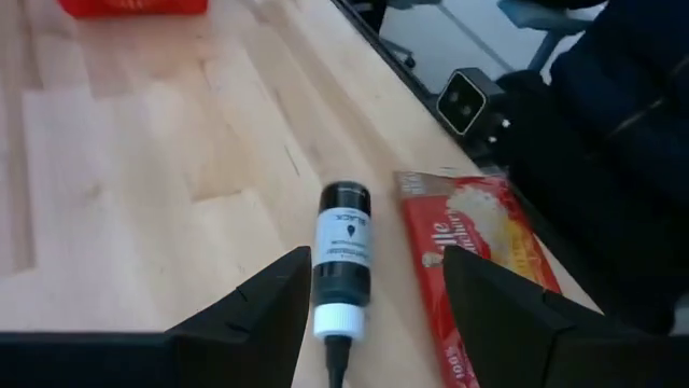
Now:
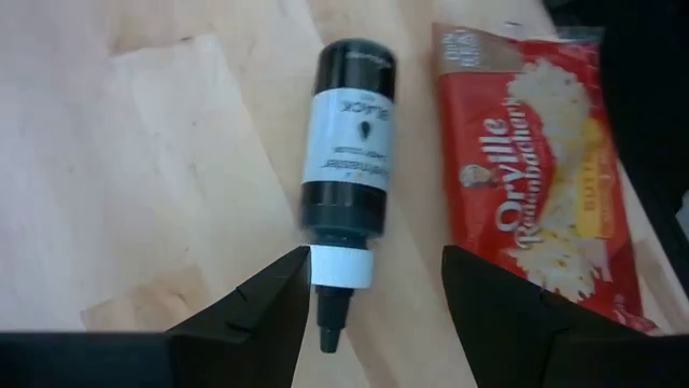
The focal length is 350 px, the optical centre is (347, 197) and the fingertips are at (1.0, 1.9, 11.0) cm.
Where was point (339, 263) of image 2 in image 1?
[338, 314]
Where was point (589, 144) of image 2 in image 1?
[514, 237]
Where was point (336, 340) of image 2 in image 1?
[339, 378]
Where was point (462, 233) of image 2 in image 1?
[429, 298]
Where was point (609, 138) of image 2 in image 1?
[531, 233]
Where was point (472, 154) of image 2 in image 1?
[428, 246]
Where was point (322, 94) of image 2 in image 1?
[322, 213]
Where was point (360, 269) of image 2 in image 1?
[354, 319]
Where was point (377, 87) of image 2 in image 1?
[357, 206]
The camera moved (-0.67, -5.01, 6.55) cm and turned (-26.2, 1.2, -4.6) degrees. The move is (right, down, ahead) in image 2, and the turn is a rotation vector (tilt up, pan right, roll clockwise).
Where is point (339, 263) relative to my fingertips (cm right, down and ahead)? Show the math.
In image 1: (338, 314)
Lens distortion: small
With the camera's turn undone = (338, 314) rotated by (26.2, -1.2, 4.6) degrees = (328, 148)
Parallax in y = 148 - 263 = -115 px
Pixels from centre = 148 - 197 = -49 px
Depth = (focal length * move down - pixels from centre * move ahead) / parallax = (350 * (-5.01) - (-49) * 6.55) / (-115) = (-1753.5 - (-320.95)) / (-115) = -1432.55 / (-115) = 12.5 cm
Right of the camera = (x - centre x) * depth / focal length = (339 - 347) * 12.5 / 350 = -0.3 cm
Down from the camera = (y - centre y) * depth / focal length = (263 - 197) * 12.5 / 350 = 2.4 cm
From the fingertips = (right, down, depth) - fingertips = (-0.3, 2.4, 12.5) - (1.0, 1.9, 11.0) = (-1.3, 0.5, 1.5) cm
Between the fingers? maybe
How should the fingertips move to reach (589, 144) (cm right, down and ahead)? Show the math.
In image 1: (514, 237)
Lens distortion: small
With the camera's turn undone = (514, 237) rotated by (26.2, -1.2, 4.6) degrees = (515, 86)
Parallax in x = 515 - 589 = -74 px
Pixels from centre = 515 - 347 = 168 px
Depth = (focal length * move right - pixels from centre * move ahead) / parallax = (350 * (-0.67) - 168 * 6.55) / (-74) = (-234.5 - 1100.4) / (-74) = -1334.9 / (-74) = 18.0 cm
Right of the camera: about 12.6 cm
Down from the camera: about -2.7 cm
From the fingertips = (right, down, depth) - fingertips = (12.6, -2.7, 18.0) - (1.0, 1.9, 11.0) = (11.6, -4.6, 7.0) cm
Between the fingers? no
